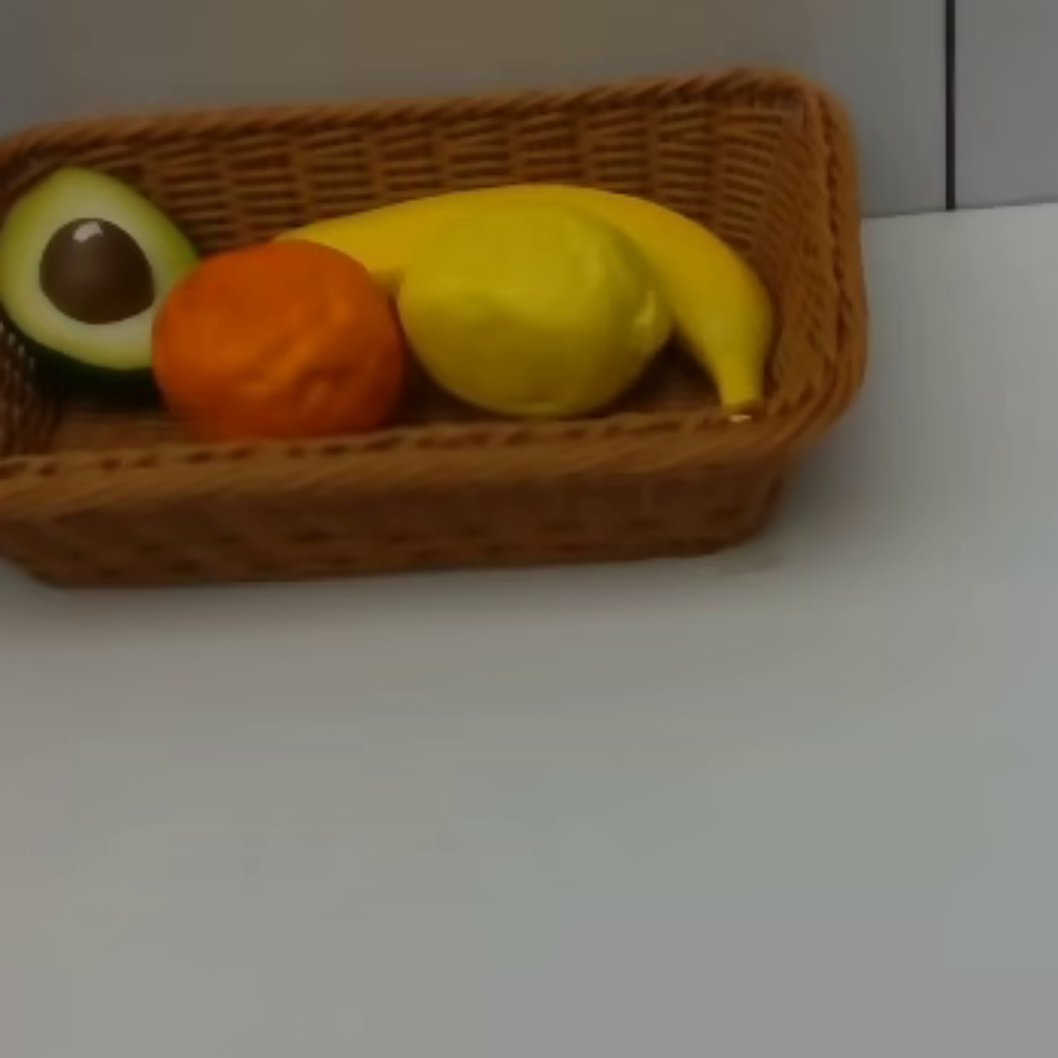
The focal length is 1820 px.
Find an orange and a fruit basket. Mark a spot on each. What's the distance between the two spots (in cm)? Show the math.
Orange: pixel (277, 341), depth: about 53.8 cm
Fruit basket: pixel (89, 486), depth: about 49.8 cm
Gap in the image plane: about 6.3 cm
Depth gap = 53.8 - 49.8 = 4.0 cm
Straight-line distance = sqrt(gap in the image plane^2 + depth gap^2) = sqrt(6.3^2 + 4.0^2) = 7.5 cm
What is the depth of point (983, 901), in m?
0.459
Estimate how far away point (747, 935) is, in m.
0.459
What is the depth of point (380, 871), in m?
0.483
